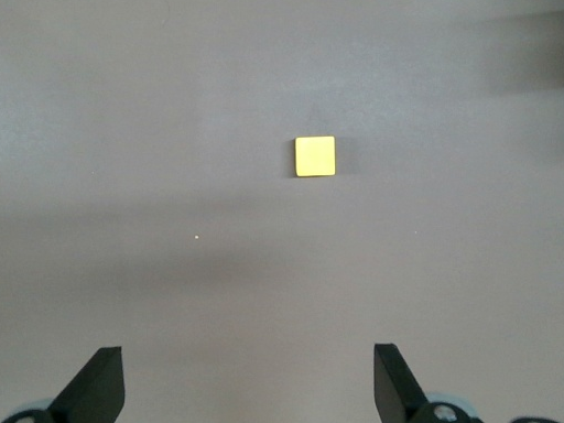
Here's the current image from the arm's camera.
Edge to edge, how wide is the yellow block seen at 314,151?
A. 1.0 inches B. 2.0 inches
B.
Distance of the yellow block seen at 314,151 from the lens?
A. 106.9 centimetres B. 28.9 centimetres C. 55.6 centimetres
C.
